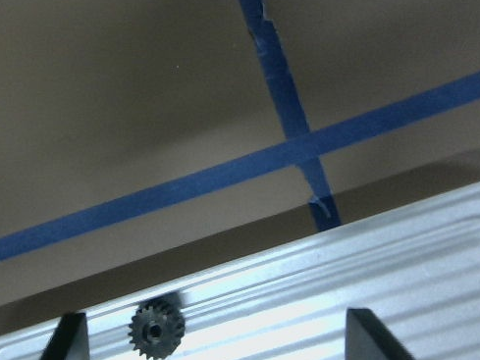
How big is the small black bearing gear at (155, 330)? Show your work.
Physical span ≈ 2.3 cm
Endpoints: (142, 354), (171, 304)
Span in pixels = sqrt((171 - 142)^2 + (354 - 304)^2) = 58 px
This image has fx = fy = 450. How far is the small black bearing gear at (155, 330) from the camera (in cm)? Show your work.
Distance from the camera = focal length * physical span / span in pixels = 450 * 2.3 / 58 = 17.8 cm
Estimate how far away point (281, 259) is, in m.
0.181
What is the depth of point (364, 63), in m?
0.175
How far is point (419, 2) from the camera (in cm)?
17.1
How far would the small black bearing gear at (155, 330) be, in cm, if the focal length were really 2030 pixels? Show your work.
Distance from the camera = focal length * physical span / span in pixels = 2030 * 2.3 / 58 = 80.5 cm
